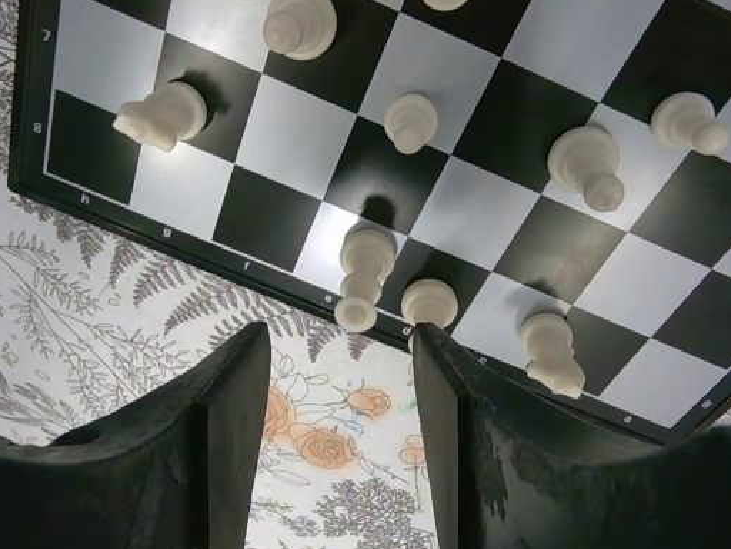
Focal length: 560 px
Judging by the image, how wide do you think the white pawn seen at (686, 123) is? (Unit: cm) Roughly is fine. Answer in a sentence. -> The width of the white pawn seen at (686, 123) is 2 cm.
In terms of depth, which comes first from the camera: the board or the white pawn seen at (686, 123)? Answer in a sentence. -> Of the board and the white pawn seen at (686, 123), the camera is closer to the white pawn.
